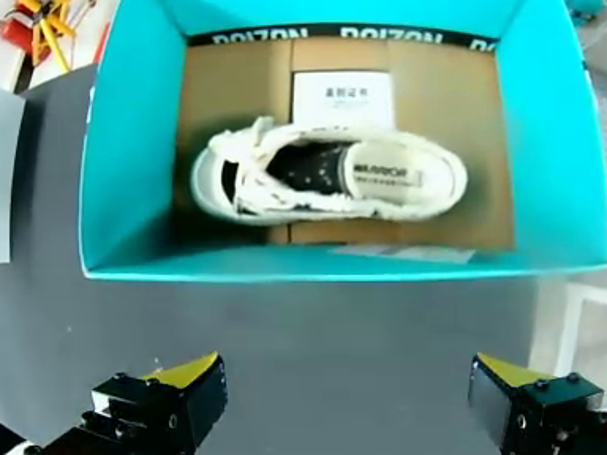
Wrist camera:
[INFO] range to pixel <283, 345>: 34.9 cm
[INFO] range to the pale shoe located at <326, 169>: 26.3 cm
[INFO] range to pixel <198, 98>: 36.9 cm
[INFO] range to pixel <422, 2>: 27.2 cm
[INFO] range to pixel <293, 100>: 35.6 cm
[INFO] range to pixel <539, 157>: 25.8 cm
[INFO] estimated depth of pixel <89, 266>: 22.0 cm
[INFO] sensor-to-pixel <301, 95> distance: 35.5 cm
